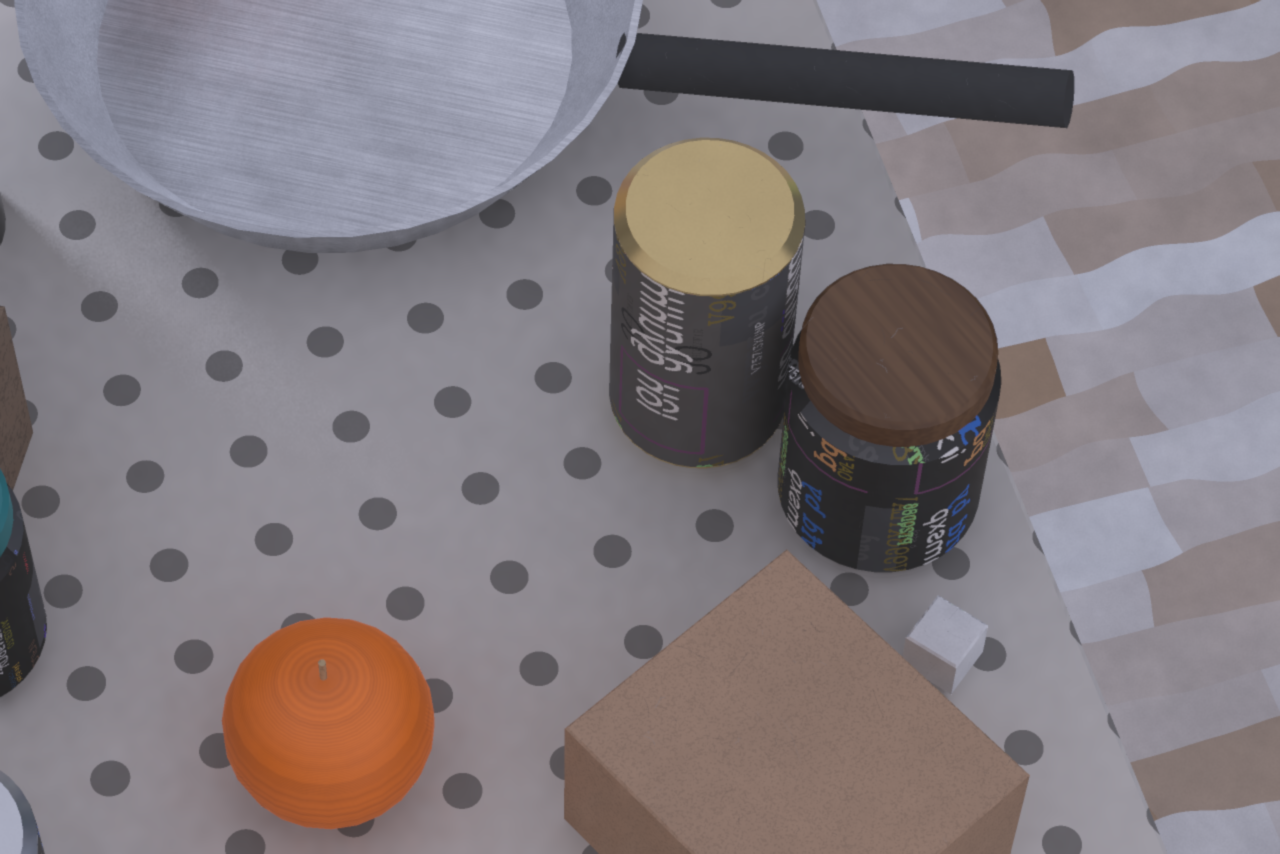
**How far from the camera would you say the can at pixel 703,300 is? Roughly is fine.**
1.3 metres

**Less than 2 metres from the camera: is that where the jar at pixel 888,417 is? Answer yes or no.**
yes

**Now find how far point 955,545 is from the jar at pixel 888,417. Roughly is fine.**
0.1 metres

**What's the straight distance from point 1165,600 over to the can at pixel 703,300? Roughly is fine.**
1.0 metres

